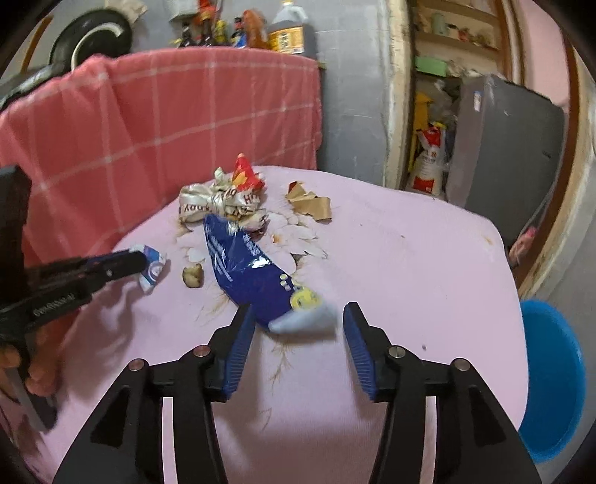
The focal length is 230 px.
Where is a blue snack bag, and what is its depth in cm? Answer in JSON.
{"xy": [284, 306], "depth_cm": 13.6}
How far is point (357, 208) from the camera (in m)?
0.264
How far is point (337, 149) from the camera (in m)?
0.702
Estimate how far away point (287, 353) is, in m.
0.125
